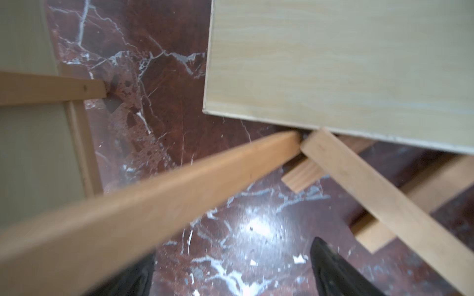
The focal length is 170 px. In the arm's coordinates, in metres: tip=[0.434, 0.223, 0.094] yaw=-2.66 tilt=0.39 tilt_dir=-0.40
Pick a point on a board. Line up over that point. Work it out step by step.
Board: at (363, 68)
Going straight down, the gripper lands at: (253, 187)
Error right in the image ≈ 0.076 m
Error up in the image ≈ 0.097 m
Image right, in the arm's axes = (cos(yaw), sin(yaw)) = (cos(-2.66), sin(-2.66)) = (-0.886, -0.463)
Image up, in the arm's axes = (-sin(yaw), cos(yaw)) = (0.463, -0.886)
Move = error right × image right + error up × image up = 0.076 × (-0.886, -0.463) + 0.097 × (0.463, -0.886) = (-0.022, -0.121) m
Goal = tip + move = (0.434, 0.223) + (-0.022, -0.121) = (0.412, 0.102) m
Distance to move = √((-0.022)² + (-0.121)²) = 0.123 m
Lined up before the move (within 0.02 m)? 0.123 ≥ 0.02, so no
